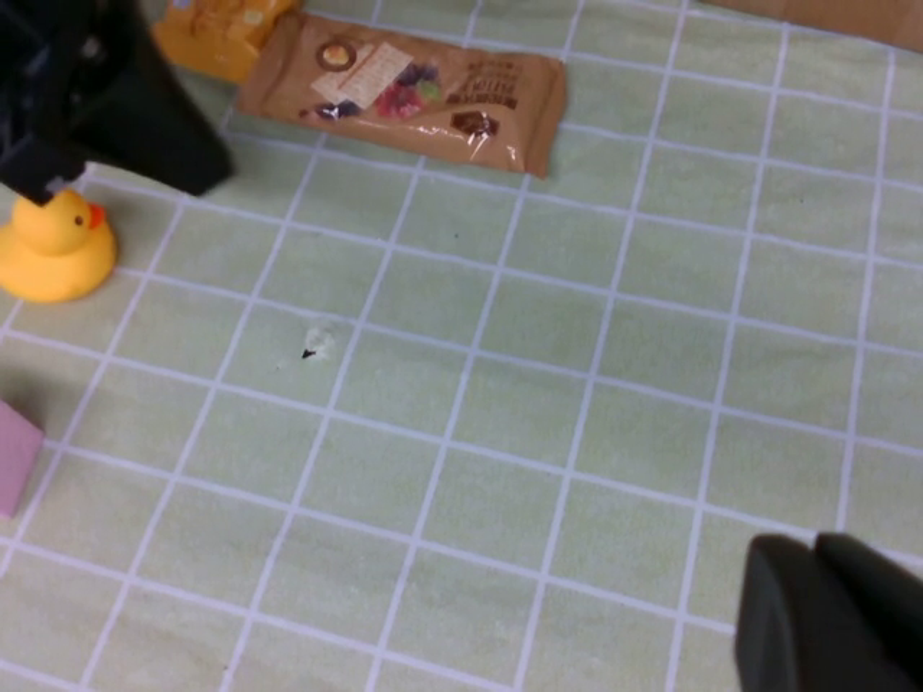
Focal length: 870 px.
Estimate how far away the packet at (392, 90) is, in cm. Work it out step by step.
True size ≈ 14.2 cm
Endpoints: (255, 66), (560, 120)
Apparent size = √((560 − 255)² + (120 − 66)²) = 310 px
Depth = focal length × true size / apparent size = 870 × 14.2 / 310 = 39.9 cm
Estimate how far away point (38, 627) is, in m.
0.313
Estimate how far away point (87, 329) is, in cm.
36.4
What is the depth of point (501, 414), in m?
0.337
